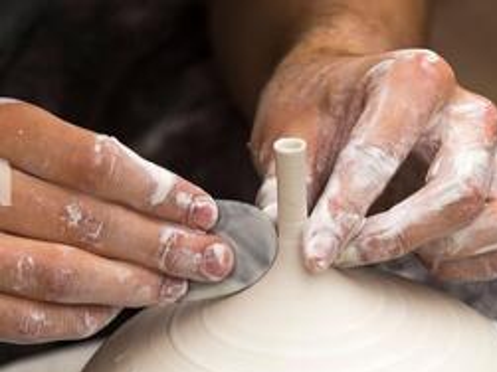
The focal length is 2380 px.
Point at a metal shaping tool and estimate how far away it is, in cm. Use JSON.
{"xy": [244, 246], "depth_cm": 91.3}
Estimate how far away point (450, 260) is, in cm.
96.3
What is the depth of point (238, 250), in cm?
91.3
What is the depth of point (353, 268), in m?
0.936
